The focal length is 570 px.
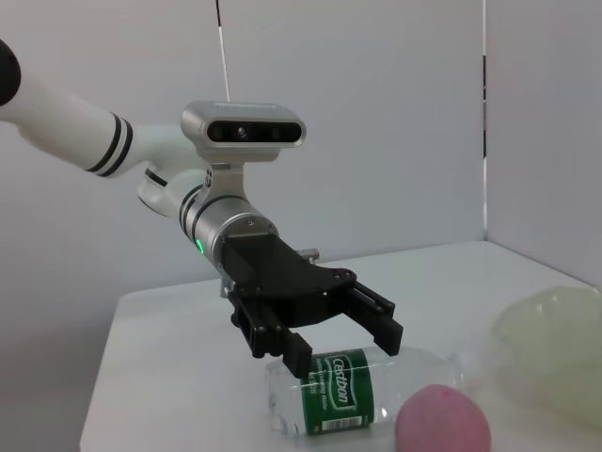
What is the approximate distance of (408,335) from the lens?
622mm

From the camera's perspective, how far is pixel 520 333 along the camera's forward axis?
51.4cm

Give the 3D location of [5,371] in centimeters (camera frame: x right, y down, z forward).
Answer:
(-44.0, 21.0, 83.7)

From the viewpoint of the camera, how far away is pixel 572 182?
0.729m

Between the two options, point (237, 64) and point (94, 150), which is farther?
point (237, 64)

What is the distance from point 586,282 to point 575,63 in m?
0.271

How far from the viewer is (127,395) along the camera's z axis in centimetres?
54.2

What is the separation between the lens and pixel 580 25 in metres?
0.674

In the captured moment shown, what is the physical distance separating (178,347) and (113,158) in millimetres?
228

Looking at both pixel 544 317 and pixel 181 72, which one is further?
pixel 181 72

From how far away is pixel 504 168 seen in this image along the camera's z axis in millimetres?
876

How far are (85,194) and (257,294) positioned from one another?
0.543 metres

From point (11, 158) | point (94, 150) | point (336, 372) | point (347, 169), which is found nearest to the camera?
point (336, 372)

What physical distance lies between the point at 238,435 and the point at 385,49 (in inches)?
23.71

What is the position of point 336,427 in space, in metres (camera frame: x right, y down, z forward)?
(0.022, 0.154, 0.441)

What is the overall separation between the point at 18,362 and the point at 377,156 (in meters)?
0.614

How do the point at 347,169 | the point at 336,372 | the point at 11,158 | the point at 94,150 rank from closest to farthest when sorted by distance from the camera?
the point at 336,372, the point at 94,150, the point at 11,158, the point at 347,169

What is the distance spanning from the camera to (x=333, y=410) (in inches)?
17.15

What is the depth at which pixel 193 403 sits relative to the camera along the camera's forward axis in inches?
20.45

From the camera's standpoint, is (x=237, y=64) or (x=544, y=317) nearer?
(x=544, y=317)

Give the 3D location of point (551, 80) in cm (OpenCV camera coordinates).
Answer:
(31.4, -18.9, 74.0)

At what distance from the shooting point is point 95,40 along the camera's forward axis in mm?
765

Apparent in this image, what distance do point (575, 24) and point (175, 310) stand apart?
23.85 inches
